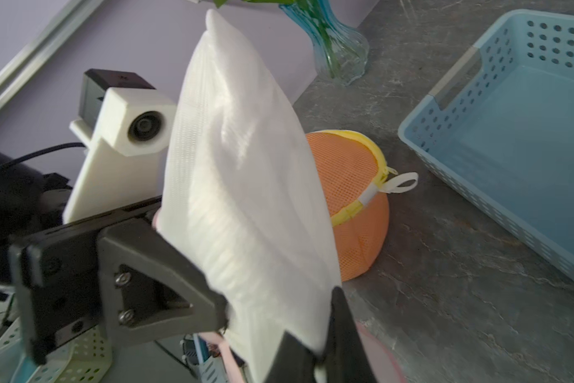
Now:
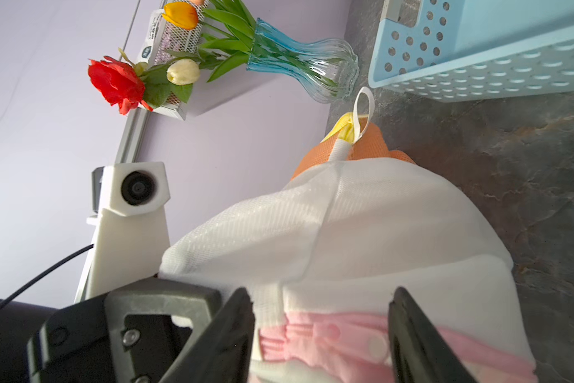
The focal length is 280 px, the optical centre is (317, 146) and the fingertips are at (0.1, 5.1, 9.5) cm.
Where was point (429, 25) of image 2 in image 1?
[449, 115]
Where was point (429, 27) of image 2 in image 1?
[449, 116]
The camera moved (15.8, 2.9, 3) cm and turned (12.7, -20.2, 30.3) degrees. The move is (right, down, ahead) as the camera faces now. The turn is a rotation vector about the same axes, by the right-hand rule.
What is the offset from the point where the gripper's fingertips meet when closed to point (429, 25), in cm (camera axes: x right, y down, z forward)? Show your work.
In image 1: (449, 115)
Lens distortion: small
With the camera's turn undone = (449, 115) rotated by (-12.7, 20.2, -30.3) degrees = (560, 69)
Disparity in x = 560 - 429 = 131 px
Pixels from centre = 560 - 317 = 243 px
Depth = (focal length · move right - pixels from centre · move ahead) / disparity = (280 · 15.8 - 243 · 3) / 131 = (4424 - 729) / 131 = 3695 / 131 = 28.2 cm
Right of the camera ≈ 11.2 cm
Down from the camera ≈ -11.3 cm
Offset = (right, down, depth) - fingertips = (11.2, -11.3, 28.2) - (0.1, 5.1, 9.5) = (11.1, -16.4, 18.7) cm
Between the fingers? no
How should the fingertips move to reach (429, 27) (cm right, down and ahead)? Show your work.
In image 1: (449, 116)
Lens distortion: small
With the camera's turn undone = (449, 116) rotated by (-12.7, 20.2, -30.3) degrees = (561, 70)
Disparity in x = 561 - 429 = 132 px
Pixels from centre = 561 - 317 = 244 px
Depth = (focal length · move right - pixels from centre · move ahead) / disparity = (280 · 15.8 - 244 · 3) / 132 = (4424 - 732) / 132 = 3692 / 132 = 28.0 cm
Right of the camera ≈ 11.2 cm
Down from the camera ≈ -11.1 cm
Offset = (right, down, depth) - fingertips = (11.2, -11.1, 28.0) - (0.1, 5.1, 9.5) = (11.1, -16.2, 18.5) cm
Between the fingers? no
